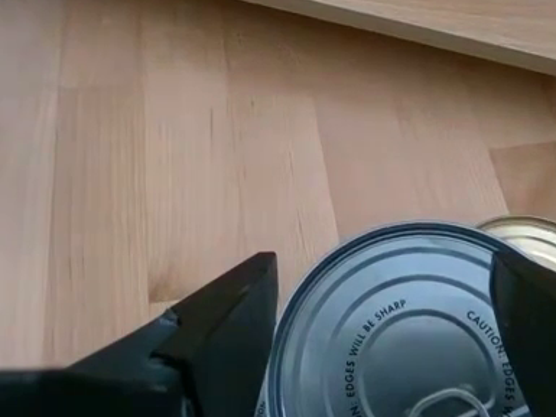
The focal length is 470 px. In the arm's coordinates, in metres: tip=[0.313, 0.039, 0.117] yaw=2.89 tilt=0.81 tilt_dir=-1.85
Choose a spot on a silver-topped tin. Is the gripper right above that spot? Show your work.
Silver-topped tin: at (406, 352)
Spot straight below the gripper: (372, 300)
Offset right in the picture ≈ 0.009 m
Offset up in the picture ≈ -0.014 m
Picture right, in the arm's axes = (cos(yaw), sin(yaw)) = (cos(2.89), sin(2.89)) = (-0.969, 0.249)
Picture up, in the arm's axes = (-sin(yaw), cos(yaw)) = (-0.249, -0.969)
Move = offset right × picture right + offset up × picture up = 0.009 × (-0.969, 0.249) + (-0.014) × (-0.249, -0.969) = (-0.005, 0.016) m
New position = tip + move = (0.313, 0.039) + (-0.005, 0.016) = (0.308, 0.055) m
Length of the move = √((-0.005)² + 0.016²) = 0.017 m
Lined up (within 0.02 m)? 0.017 < 0.02, so yes
